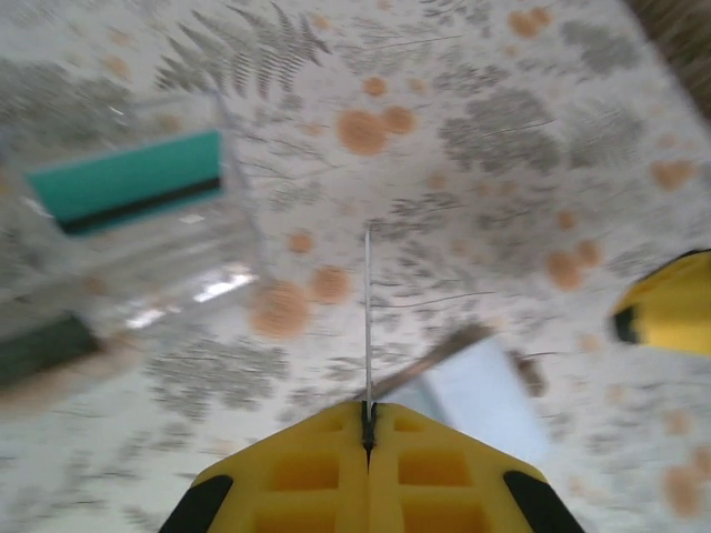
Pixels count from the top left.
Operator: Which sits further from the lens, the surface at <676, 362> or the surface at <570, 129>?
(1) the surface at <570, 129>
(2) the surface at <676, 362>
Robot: 1
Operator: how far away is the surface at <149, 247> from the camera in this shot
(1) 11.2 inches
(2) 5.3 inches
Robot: 1
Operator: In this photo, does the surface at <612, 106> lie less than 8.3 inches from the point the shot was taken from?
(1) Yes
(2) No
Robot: 2
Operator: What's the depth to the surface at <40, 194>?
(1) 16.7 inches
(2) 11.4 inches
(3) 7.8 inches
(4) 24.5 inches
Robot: 3
